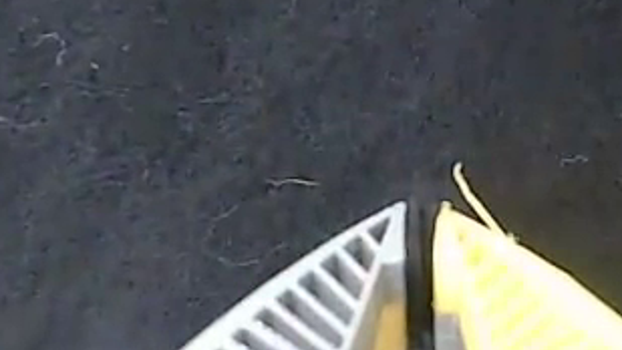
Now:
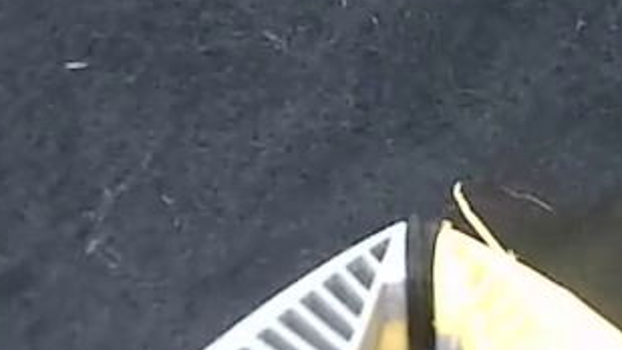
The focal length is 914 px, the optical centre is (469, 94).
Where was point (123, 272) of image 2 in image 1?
out of view
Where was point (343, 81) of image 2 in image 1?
[85, 134]
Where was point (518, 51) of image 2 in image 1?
[247, 41]
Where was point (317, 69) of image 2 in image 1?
[56, 132]
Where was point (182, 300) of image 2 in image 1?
out of view
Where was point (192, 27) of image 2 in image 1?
out of view
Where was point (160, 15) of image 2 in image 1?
out of view
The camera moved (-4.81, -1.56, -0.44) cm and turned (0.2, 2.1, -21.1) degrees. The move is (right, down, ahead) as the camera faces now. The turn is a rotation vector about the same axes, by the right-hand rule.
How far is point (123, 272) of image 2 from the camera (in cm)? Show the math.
Match in image 1: out of view, so can't triangulate
Depth ≈ 15.2 cm
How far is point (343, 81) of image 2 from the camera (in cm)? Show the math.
Match in image 1: (85, 134)
Lens distortion: small
Corrected for the turn = (85, 134) rotated by (-0.2, -2.1, 21.1) degrees = (57, -12)
Parallax in x = 57 − 343 = -286 px
Pixels from centre = 57 − 469 = -412 px
Depth = (focal length × move right − pixels from centre × move ahead) ÷ parallax = (914 × (-4.81) − (-412) × (-0.44)) ÷ (-286) = (-4396.34 − 181.28) ÷ (-286) = -4577.62 ÷ (-286) = 16.0 cm
